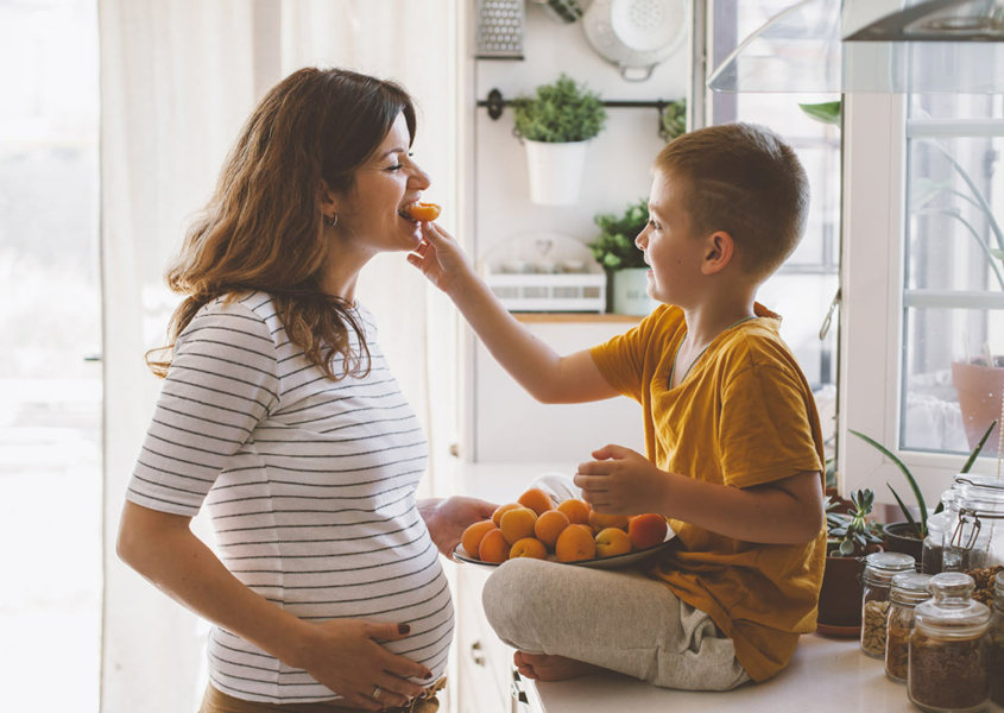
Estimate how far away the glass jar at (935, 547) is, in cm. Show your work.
Edges: (937, 513), (930, 574)
Physical size ≈ 8.2 cm
Size in pixels = √((937 - 930)² + (574 - 513)²) = 61 px
Focal length ≈ 860 px
Depth = focal length × physical size / size in pixels = 860 × 8.2 / 61 = 115.6 cm
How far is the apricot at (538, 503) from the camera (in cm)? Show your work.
Edges: (523, 492), (552, 509)
Physical size ≈ 4.7 cm
Size in pixels = √((552 - 523)² + (509 - 492)²) = 34 px
Depth = focal length × physical size / size in pixels = 860 × 4.7 / 34 = 118.9 cm
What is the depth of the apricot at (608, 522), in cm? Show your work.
Edges: (588, 521), (627, 527)
Physical size ≈ 5.1 cm
Size in pixels = √((627 - 588)² + (527 - 521)²) = 39 px
Depth = focal length × physical size / size in pixels = 860 × 5.1 / 39 = 112.5 cm
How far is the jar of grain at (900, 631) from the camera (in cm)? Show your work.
Edges: (912, 572), (900, 682)
Physical size ≈ 13.4 cm
Size in pixels = √((912 - 900)² + (682 - 572)²) = 111 px
Depth = focal length × physical size / size in pixels = 860 × 13.4 / 111 = 103.8 cm
